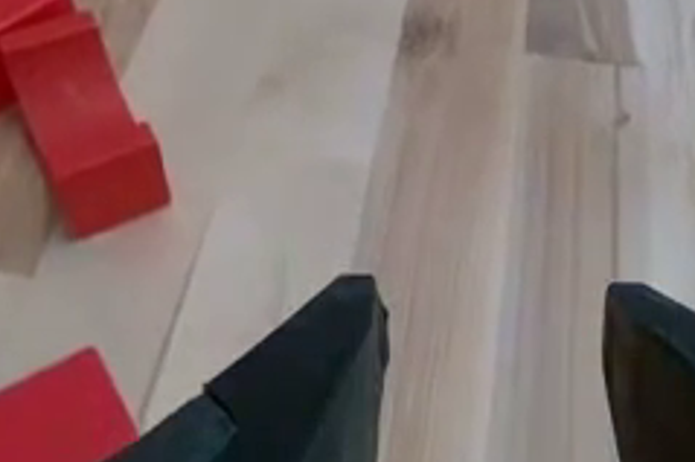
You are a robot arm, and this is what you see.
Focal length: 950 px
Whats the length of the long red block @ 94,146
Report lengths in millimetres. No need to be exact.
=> 66
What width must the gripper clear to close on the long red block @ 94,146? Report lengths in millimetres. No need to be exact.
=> 28
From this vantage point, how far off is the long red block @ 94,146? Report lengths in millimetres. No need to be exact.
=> 264
